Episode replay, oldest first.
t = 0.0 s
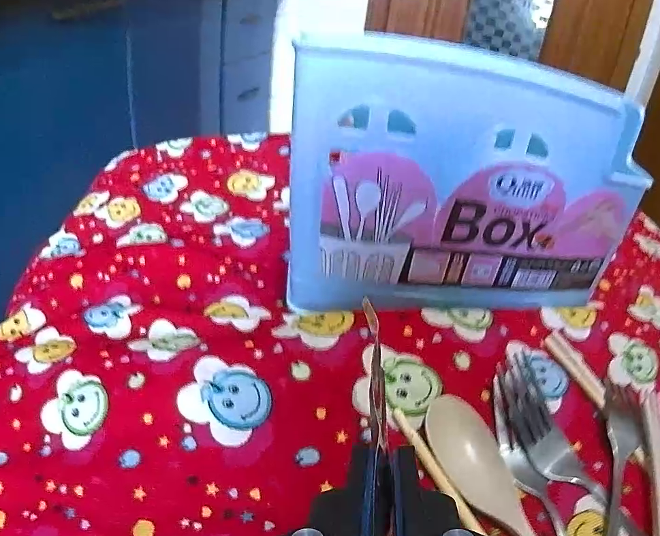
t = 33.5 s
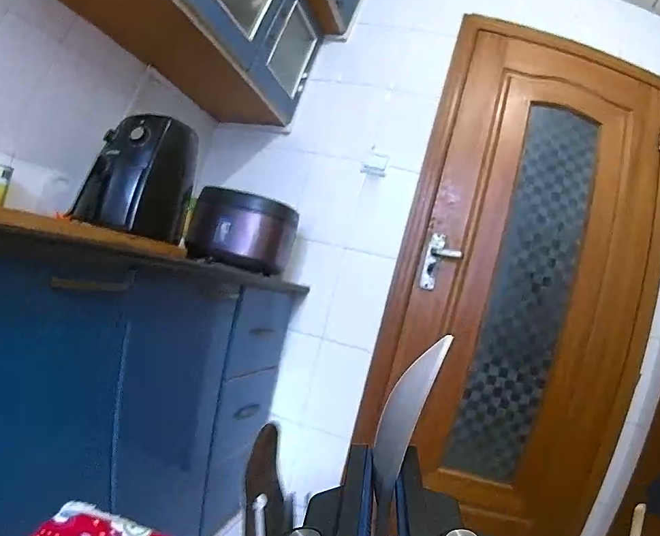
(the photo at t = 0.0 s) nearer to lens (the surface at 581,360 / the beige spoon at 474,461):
The beige spoon at 474,461.
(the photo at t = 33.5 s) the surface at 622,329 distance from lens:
110.1 centimeters.
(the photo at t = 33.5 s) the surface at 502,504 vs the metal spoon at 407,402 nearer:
The metal spoon at 407,402.
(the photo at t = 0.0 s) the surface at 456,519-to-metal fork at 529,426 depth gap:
8.6 centimeters.
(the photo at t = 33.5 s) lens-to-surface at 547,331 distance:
117.8 centimeters.
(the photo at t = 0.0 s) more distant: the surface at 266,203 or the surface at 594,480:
The surface at 266,203.
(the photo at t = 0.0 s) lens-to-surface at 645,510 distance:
12.6 centimeters.
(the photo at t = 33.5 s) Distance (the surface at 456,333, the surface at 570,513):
74.7 centimeters.
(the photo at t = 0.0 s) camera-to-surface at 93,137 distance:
58.5 centimeters.
